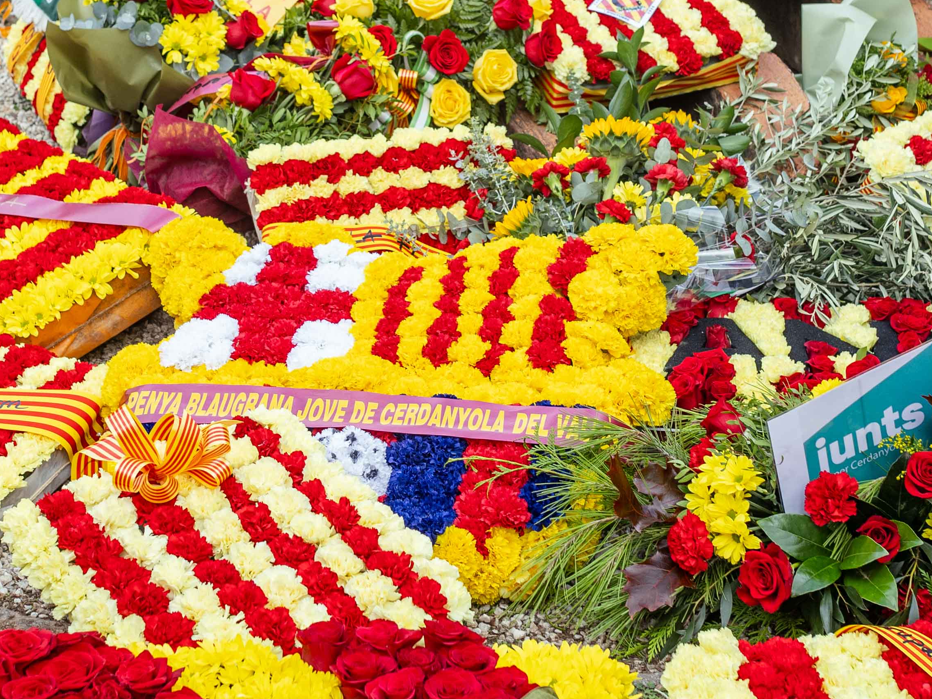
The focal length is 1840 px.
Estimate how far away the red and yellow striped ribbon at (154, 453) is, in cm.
341.2
